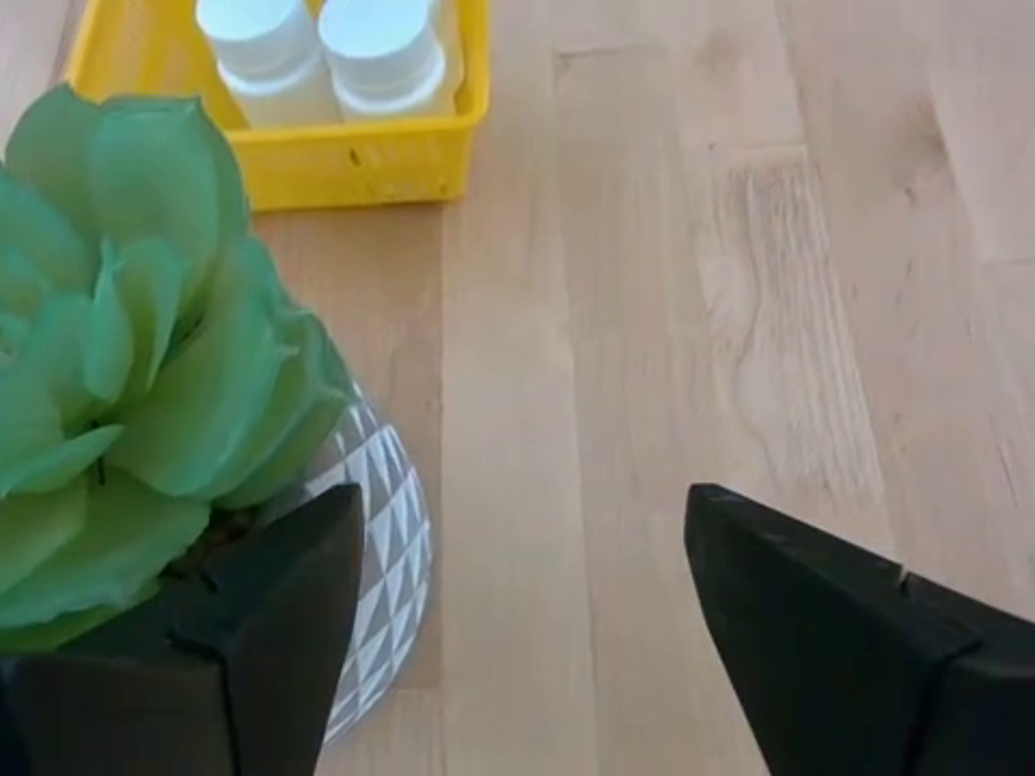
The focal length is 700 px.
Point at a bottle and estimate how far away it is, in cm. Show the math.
Location: (387, 54)
Endpoints: (328, 60), (447, 60)
Apparent span = 447 − 328 = 119 px
True span ≈ 3.8 cm
Depth = focal length × true span ÷ apparent span = 700 × 3.8 ÷ 119 = 22.4 cm
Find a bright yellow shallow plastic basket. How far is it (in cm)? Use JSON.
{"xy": [387, 162], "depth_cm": 24.6}
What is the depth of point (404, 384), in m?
0.251
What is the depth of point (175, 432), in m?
0.086
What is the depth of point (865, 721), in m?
0.066
